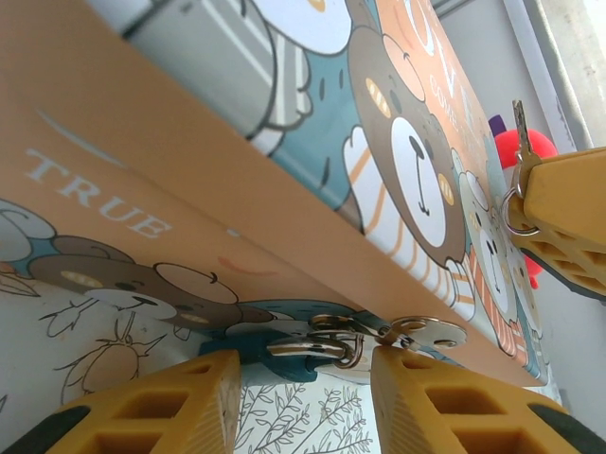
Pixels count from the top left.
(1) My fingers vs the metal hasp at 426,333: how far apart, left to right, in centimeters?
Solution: 2.4 cm right.
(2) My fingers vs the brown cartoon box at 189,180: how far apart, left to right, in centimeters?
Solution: 1.4 cm left.
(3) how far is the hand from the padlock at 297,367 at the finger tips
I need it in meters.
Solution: The fingertips are 0.006 m from the padlock at 297,367.
